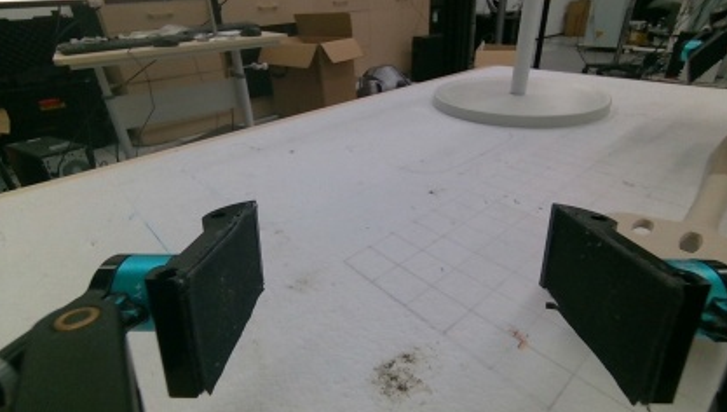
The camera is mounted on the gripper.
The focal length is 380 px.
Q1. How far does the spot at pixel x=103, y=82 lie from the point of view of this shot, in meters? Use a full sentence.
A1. The spot at pixel x=103, y=82 has a depth from the camera of 1.589 meters.

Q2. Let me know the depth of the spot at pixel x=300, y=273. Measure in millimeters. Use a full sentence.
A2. The estimated depth of the spot at pixel x=300, y=273 from the camera is 208 millimeters.

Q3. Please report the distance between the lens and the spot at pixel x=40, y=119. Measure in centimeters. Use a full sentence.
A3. In this image, the depth of the spot at pixel x=40, y=119 is roughly 208.4 centimeters.

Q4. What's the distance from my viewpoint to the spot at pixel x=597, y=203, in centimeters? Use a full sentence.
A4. Seen from the camera, the spot at pixel x=597, y=203 lies at a depth of 25.7 centimeters.

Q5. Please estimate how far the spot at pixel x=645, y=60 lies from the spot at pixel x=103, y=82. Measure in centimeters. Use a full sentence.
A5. As the crow flies, the spot at pixel x=645, y=60 to the spot at pixel x=103, y=82 is 363.9 centimeters.

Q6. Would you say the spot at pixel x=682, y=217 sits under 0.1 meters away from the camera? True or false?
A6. false

